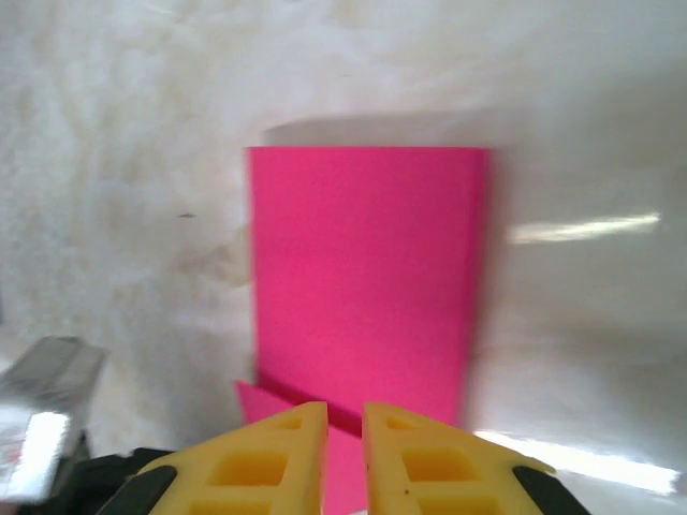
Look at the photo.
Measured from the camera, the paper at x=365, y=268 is 141 mm away.
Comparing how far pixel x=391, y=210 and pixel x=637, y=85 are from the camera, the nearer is pixel x=637, y=85.
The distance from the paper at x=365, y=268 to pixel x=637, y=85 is 86 mm.
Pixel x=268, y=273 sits 172 mm from the camera.
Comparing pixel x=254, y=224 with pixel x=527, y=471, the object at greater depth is pixel x=254, y=224.
